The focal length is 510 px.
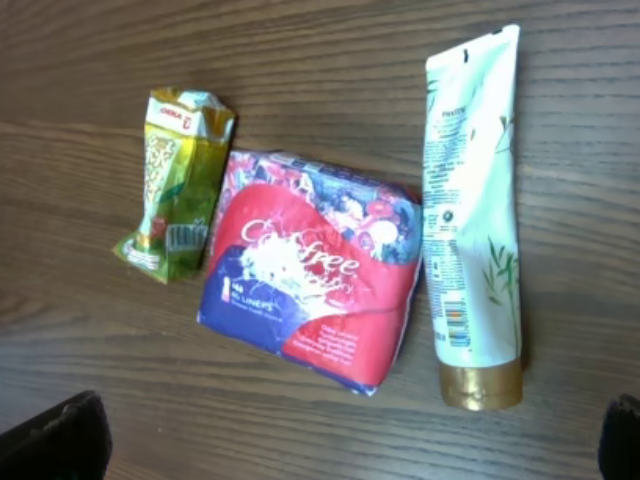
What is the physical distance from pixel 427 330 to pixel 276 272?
11.0cm

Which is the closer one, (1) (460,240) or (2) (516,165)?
(1) (460,240)

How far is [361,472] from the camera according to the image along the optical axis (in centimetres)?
36.2

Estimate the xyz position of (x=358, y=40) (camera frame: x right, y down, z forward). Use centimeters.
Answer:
(2.7, -13.6, 34.4)

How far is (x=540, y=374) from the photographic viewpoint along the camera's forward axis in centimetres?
30.8

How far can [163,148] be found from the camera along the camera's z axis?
35.5 cm

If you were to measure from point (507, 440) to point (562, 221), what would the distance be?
0.469ft

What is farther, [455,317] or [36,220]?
[36,220]

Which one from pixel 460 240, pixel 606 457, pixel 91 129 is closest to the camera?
pixel 606 457

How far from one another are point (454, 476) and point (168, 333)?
245mm

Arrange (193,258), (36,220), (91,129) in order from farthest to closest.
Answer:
(36,220), (91,129), (193,258)

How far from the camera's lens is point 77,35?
44.6cm

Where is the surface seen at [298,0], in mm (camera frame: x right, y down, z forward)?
(-14, -170, 360)

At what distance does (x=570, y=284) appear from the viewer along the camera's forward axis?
29.8cm

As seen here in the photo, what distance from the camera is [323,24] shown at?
0.353 m

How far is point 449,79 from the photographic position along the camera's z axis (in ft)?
0.977

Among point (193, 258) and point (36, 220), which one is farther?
point (36, 220)

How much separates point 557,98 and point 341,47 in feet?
0.481

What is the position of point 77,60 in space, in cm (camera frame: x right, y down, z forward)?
(-20.8, -15.5, 44.8)

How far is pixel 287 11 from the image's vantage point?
364 mm

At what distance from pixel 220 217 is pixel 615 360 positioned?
25.6 cm

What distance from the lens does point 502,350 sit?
27.4 cm

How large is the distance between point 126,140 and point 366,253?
25.2 cm
